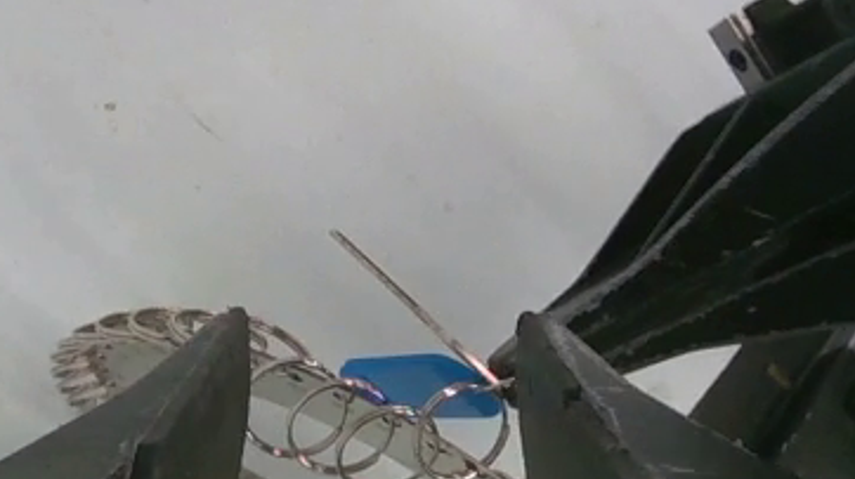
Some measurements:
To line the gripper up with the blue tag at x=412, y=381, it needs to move 0.3 in right.
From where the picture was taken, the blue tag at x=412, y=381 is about 8.4 in away.
